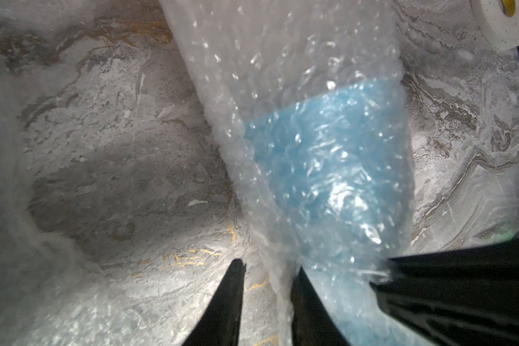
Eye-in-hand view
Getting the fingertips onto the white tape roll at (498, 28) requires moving thirty-three centimetres to the right, twelve centimetres up and twenty-seven centimetres forward.
